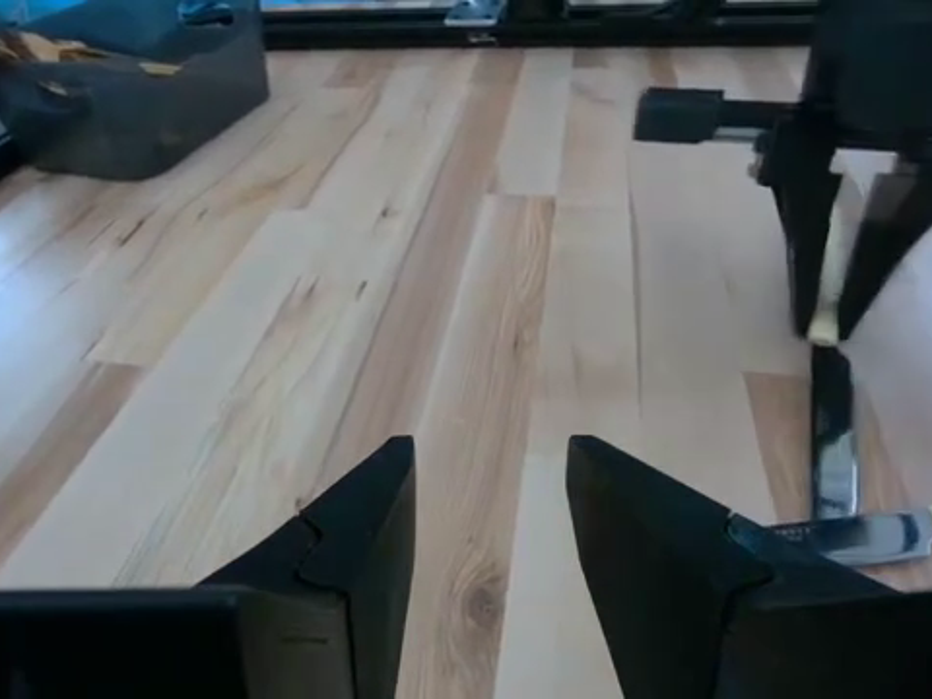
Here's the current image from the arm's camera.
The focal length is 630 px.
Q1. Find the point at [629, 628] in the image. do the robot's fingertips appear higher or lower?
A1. Higher

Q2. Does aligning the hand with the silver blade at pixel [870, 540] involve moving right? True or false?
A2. True

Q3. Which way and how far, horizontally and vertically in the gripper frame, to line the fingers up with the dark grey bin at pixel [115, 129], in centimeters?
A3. 22.4 left, then 5.5 up

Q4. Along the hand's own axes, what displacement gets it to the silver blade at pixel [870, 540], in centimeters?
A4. 13.2 right, then 7.1 down, then 7.5 forward

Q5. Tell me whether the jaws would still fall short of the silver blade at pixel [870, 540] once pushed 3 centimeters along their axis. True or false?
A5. True

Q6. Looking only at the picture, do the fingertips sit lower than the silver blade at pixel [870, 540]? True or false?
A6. False

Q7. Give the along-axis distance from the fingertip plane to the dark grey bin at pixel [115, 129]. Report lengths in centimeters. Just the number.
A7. 34.4

